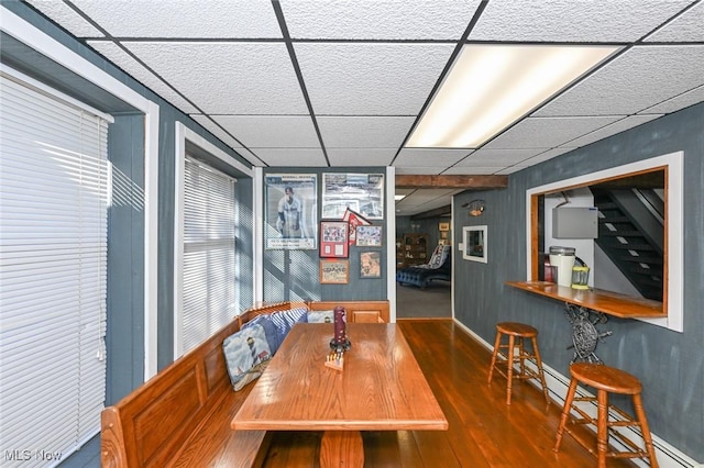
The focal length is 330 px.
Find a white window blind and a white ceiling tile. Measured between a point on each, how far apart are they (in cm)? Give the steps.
White window blind: pixel (208, 252), depth: about 255.9 cm
White ceiling tile: pixel (229, 75), depth: about 149.2 cm
Gap across the image: about 102.8 cm
Depth gap = 255.9 - 149.2 = 106.7 cm
Distance = sqrt(gap across the image^2 + depth gap^2) = sqrt(102.8^2 + 106.7^2) = 148.2 cm
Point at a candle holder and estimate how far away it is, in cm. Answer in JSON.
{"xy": [340, 331], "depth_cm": 200.5}
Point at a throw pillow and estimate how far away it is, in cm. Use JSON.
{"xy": [245, 355], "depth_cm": 222.4}
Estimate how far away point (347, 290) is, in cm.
314.9
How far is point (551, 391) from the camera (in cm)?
280.8
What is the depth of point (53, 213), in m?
1.398
